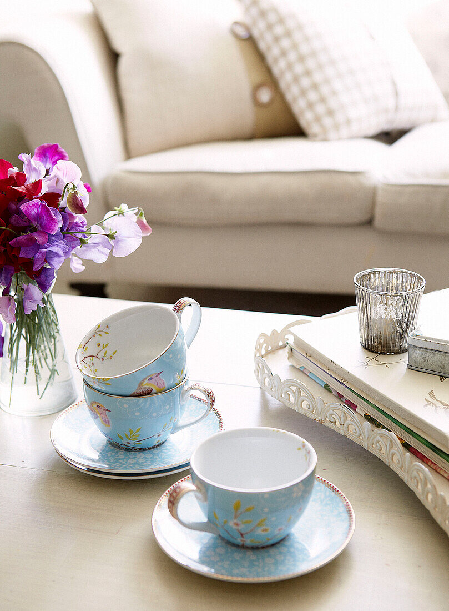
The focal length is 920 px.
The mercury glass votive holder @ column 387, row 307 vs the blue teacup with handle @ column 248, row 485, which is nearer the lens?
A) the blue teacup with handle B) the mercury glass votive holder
A
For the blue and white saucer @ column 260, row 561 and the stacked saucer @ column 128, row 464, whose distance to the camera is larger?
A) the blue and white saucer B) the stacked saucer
B
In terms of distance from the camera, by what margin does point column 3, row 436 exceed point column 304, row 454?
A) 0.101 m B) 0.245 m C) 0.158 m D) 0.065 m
C
